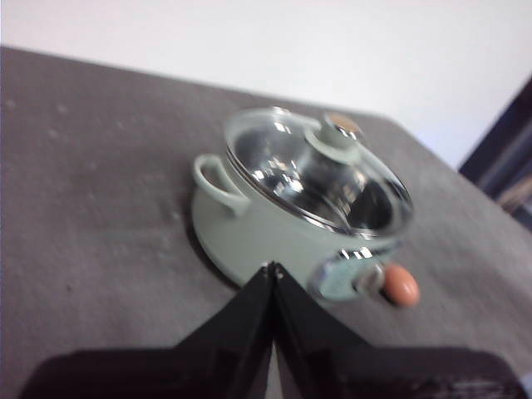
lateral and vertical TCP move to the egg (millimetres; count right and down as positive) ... +170, +212
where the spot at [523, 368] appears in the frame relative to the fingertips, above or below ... below
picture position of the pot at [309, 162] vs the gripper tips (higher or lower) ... higher
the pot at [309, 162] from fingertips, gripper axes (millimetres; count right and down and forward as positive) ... +44, +42, +315
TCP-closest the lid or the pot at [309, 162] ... pot
